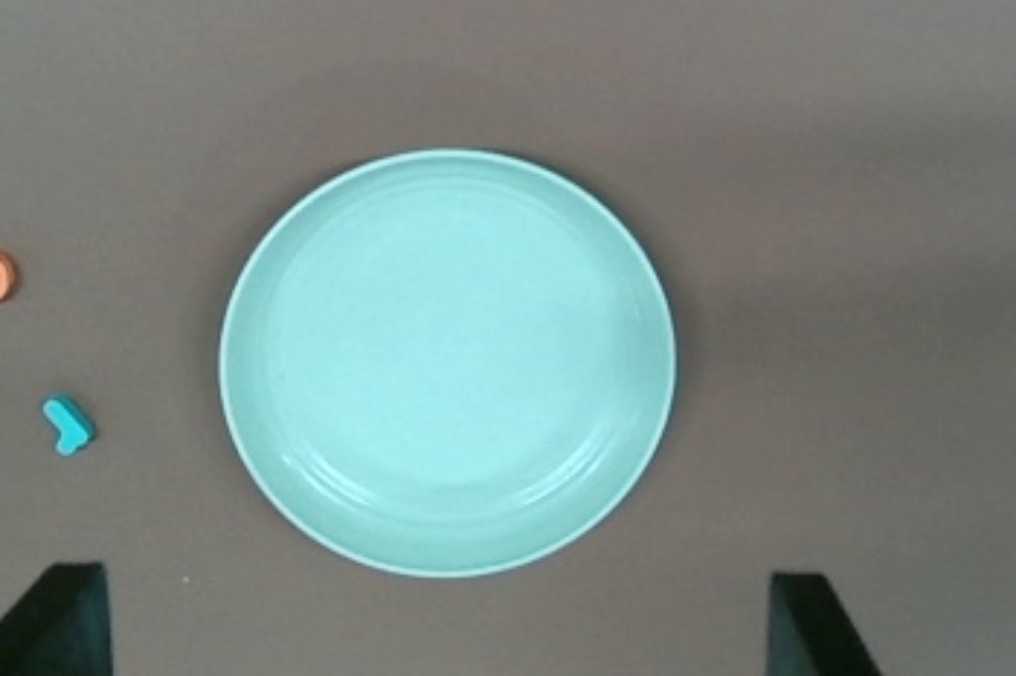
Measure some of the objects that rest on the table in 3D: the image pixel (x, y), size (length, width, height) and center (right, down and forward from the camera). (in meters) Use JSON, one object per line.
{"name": "turquoise plate", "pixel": [436, 364], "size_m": [0.194, 0.190, 0.020], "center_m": [-0.025, 0.012, 0.510]}

